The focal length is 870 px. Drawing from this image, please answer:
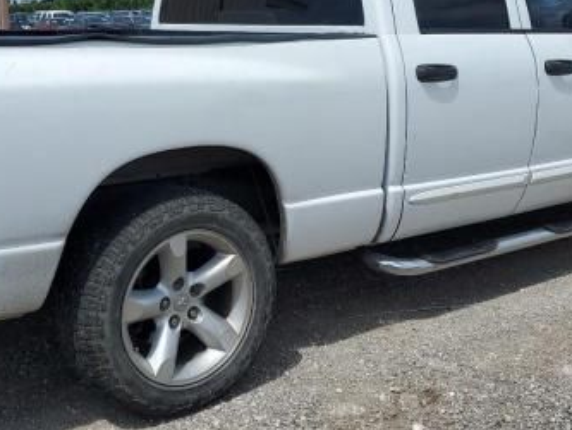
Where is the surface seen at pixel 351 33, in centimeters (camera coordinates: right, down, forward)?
(28, -78, 372)

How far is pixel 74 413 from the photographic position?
3.32 metres

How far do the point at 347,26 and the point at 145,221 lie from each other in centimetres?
138

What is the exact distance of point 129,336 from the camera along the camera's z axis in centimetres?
319

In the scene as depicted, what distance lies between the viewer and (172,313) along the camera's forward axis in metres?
3.23

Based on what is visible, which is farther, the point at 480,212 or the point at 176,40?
the point at 480,212

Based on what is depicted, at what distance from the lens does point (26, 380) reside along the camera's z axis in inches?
140

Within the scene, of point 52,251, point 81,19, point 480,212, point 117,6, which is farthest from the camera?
point 117,6

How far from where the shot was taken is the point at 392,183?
3752 mm

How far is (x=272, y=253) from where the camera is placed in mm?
3637

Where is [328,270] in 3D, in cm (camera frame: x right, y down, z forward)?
(24, 31, 494)

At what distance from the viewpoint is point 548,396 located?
3517 mm

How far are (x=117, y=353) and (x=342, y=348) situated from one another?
125cm

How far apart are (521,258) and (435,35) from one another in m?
1.96

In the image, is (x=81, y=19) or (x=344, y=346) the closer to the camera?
(x=344, y=346)

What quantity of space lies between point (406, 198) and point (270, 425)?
1.17 m

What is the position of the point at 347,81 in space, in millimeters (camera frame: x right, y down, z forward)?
(246, -535, 3498)

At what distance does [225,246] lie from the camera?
3.30 metres

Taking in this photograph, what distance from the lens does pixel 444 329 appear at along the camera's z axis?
4.18 meters

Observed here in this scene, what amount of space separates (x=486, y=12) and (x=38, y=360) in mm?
2610

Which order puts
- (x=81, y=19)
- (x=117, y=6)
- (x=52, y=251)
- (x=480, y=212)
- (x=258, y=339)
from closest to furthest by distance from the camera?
(x=52, y=251) < (x=258, y=339) < (x=480, y=212) < (x=81, y=19) < (x=117, y=6)

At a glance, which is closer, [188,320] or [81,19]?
[188,320]

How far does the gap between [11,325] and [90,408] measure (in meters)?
0.90
